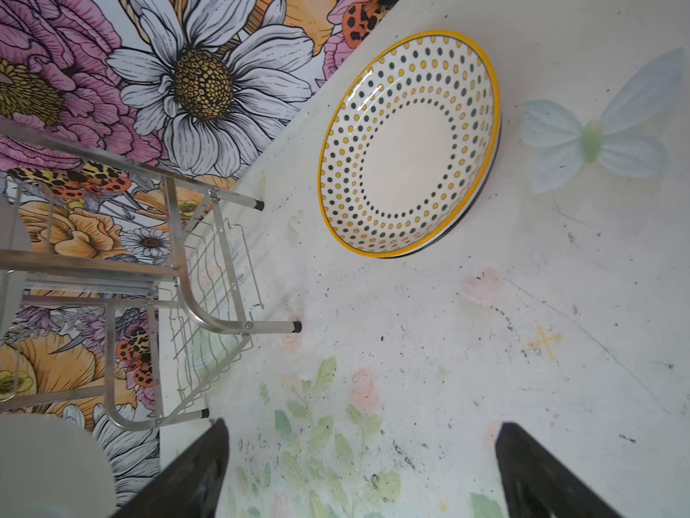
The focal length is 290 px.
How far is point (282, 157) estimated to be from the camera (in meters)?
0.518

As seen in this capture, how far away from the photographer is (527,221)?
0.247 m

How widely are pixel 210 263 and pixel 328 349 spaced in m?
0.395

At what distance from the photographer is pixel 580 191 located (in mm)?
225

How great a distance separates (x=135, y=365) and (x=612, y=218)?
100.1cm

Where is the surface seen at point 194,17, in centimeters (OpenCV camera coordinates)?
(-18.0, -27.2, 37.9)

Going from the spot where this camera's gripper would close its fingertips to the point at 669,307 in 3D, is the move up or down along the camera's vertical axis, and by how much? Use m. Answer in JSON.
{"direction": "up", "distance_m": 0.025}

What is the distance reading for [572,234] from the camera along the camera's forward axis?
22.4 centimetres

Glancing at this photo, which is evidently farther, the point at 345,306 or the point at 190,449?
the point at 345,306

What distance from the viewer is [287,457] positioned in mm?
405

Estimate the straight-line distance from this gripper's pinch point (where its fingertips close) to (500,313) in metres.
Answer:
0.208

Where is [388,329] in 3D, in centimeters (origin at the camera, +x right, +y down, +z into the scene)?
(5.0, 7.6, 32.3)

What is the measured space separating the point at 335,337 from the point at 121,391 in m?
0.698

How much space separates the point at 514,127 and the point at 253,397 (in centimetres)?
49.7

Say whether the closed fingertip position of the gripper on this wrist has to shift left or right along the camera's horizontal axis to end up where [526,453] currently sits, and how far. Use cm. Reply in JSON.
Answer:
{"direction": "right", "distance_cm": 4.3}

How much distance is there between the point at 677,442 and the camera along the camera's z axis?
0.168 metres

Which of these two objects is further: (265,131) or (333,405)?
(265,131)

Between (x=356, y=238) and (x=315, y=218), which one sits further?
(x=315, y=218)

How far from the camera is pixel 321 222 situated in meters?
0.426

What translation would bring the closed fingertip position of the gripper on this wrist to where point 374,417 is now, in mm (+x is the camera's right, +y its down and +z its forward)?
(29, 112, 226)

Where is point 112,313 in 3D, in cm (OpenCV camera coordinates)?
(-43.2, 9.6, 56.9)

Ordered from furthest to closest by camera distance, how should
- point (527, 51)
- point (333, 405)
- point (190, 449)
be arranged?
1. point (333, 405)
2. point (527, 51)
3. point (190, 449)

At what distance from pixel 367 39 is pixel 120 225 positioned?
62.2cm

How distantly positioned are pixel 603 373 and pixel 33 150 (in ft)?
2.490

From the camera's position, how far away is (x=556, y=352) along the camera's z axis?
0.218 metres

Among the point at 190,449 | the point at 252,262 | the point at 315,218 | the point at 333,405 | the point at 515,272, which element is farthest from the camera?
the point at 252,262

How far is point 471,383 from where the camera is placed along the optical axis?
0.256m
